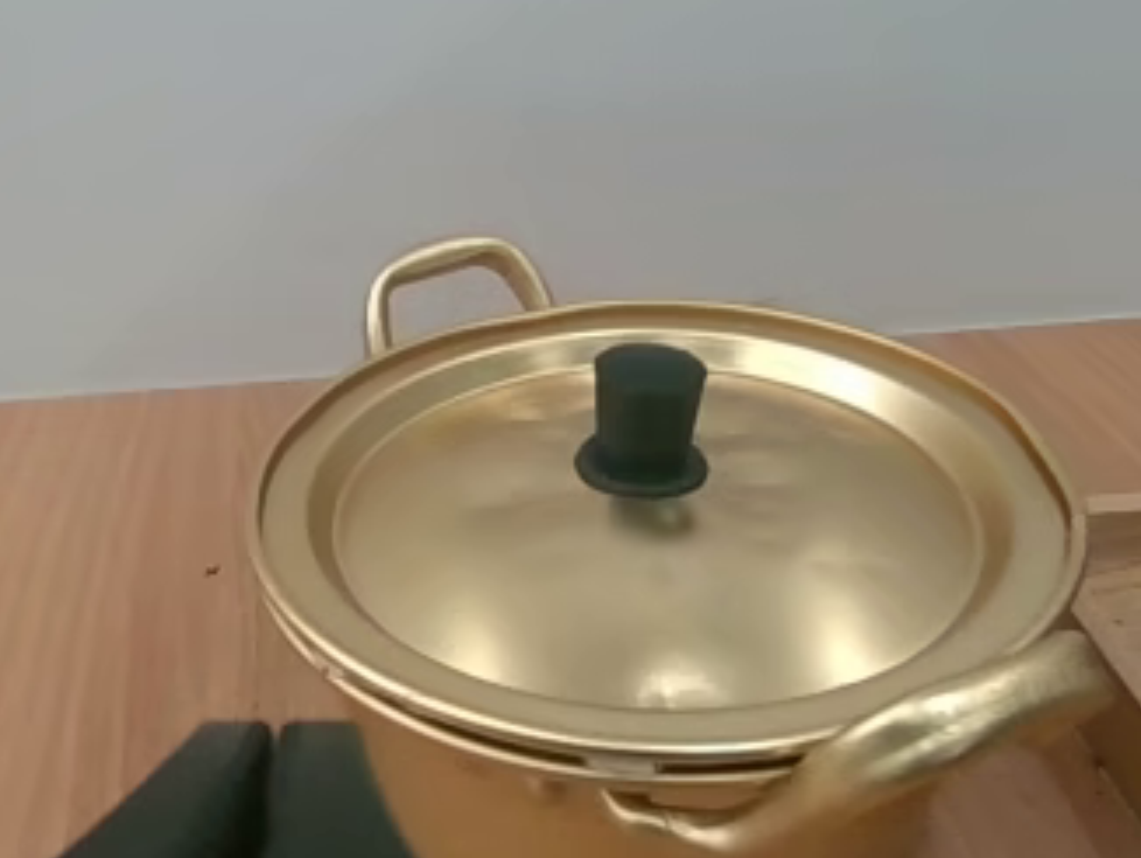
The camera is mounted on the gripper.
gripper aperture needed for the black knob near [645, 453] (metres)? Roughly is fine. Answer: 0.02 metres
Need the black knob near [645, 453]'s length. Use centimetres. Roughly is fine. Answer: 3 centimetres
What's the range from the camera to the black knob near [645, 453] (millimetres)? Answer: 274 millimetres
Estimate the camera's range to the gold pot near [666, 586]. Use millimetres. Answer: 253 millimetres
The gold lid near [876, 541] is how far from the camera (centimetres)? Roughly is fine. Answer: 27 centimetres
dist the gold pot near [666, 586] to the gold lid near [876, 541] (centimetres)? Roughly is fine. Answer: 5 centimetres
